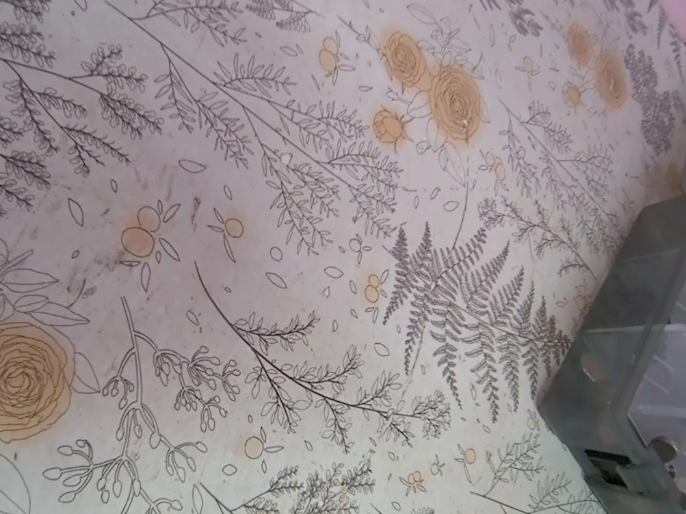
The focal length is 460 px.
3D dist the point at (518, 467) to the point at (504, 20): 0.260 m
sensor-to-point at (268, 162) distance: 0.217 m
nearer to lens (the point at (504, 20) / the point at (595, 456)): the point at (595, 456)
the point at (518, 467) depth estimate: 0.284 m
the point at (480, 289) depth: 0.287 m
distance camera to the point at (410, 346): 0.249 m
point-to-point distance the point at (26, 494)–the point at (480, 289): 0.248 m
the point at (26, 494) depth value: 0.135 m
